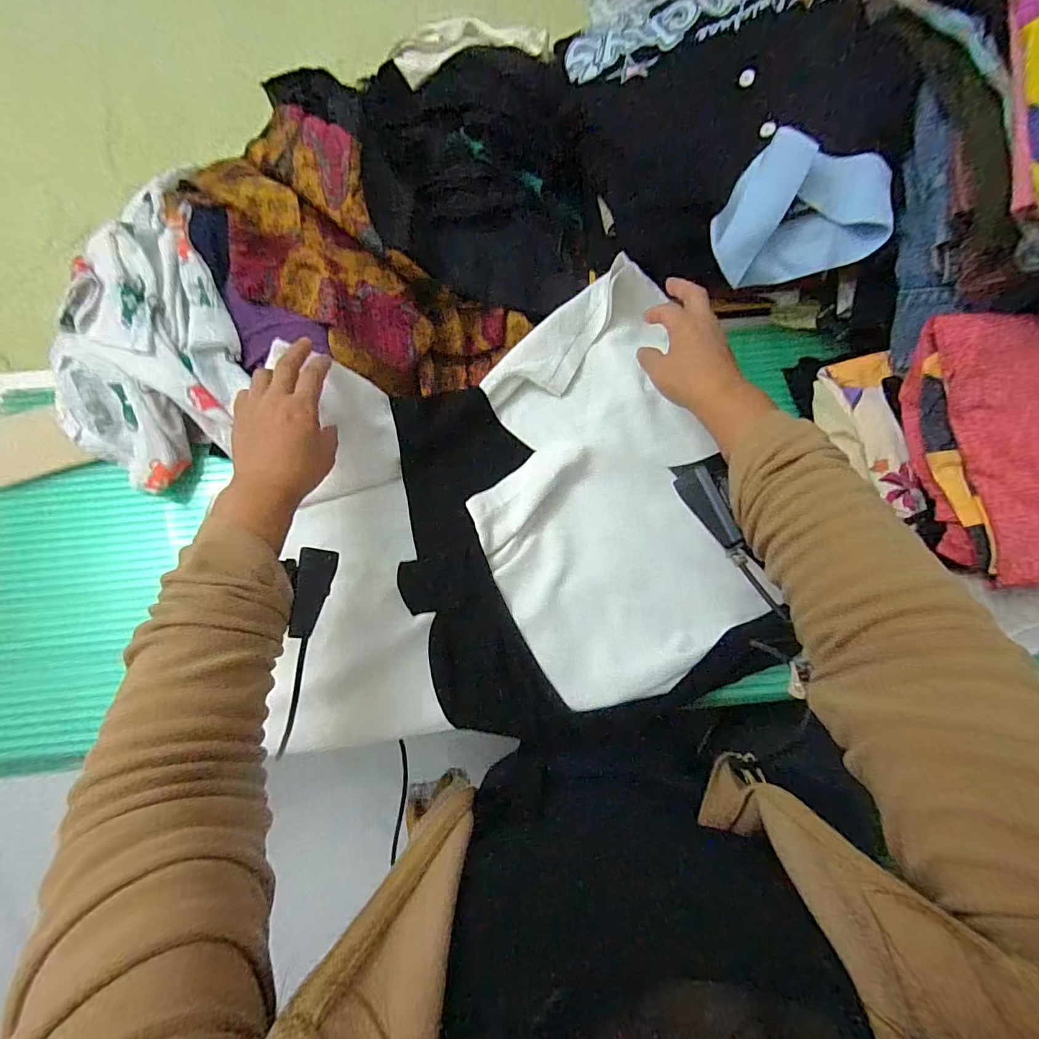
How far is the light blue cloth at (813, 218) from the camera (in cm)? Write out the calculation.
Edges: (711, 220), (894, 219)
Physical size ≈ 17.6 cm
Apparent size = √((894 − 711)² + (220 − 219)²) = 183 px
Focal length ≈ 480 px
Depth = focal length × physical size / apparent size = 480 × 17.6 / 183 = 46.2 cm
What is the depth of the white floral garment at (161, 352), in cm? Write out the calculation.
Edges: (98, 229), (178, 481)
Physical size ≈ 27.6 cm
Apparent size = √((178 − 98)² + (481 − 229)²) = 264 px
Depth = focal length × physical size / apparent size = 480 × 27.6 / 264 = 50.2 cm
